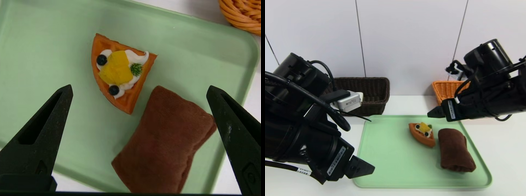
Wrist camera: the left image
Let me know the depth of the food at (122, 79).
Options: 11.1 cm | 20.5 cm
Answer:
20.5 cm
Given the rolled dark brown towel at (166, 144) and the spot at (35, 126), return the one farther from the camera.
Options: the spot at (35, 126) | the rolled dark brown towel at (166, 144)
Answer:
the rolled dark brown towel at (166, 144)
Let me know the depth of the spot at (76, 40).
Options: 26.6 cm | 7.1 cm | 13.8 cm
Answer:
26.6 cm
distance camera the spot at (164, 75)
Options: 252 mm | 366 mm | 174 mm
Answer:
252 mm
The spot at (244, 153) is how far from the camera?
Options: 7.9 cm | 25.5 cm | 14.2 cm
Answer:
7.9 cm
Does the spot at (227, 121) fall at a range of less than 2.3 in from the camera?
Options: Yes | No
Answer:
No
